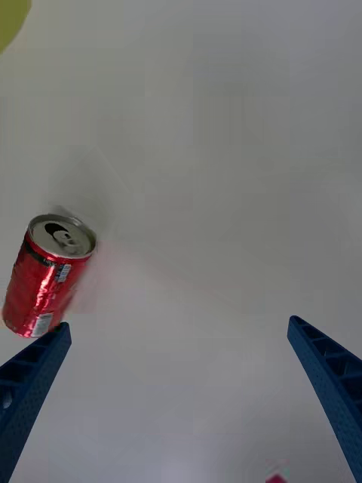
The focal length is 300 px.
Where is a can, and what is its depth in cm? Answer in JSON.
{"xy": [47, 275], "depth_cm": 21.9}
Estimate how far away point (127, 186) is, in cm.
22.6
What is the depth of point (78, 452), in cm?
35.4
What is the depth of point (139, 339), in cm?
26.3
